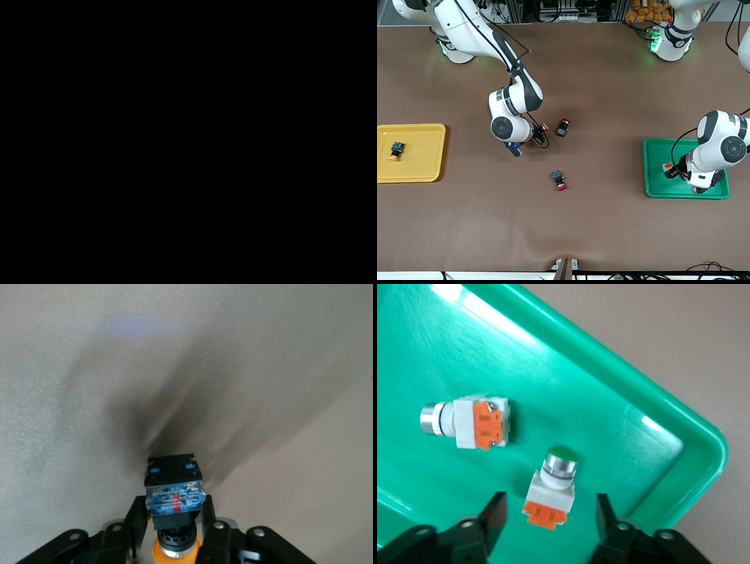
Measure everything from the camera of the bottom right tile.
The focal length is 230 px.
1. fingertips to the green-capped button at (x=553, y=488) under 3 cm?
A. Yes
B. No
A
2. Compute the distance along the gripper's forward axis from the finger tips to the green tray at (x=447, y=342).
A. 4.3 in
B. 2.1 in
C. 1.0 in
C
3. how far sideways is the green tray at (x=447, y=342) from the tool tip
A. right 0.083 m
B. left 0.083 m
B
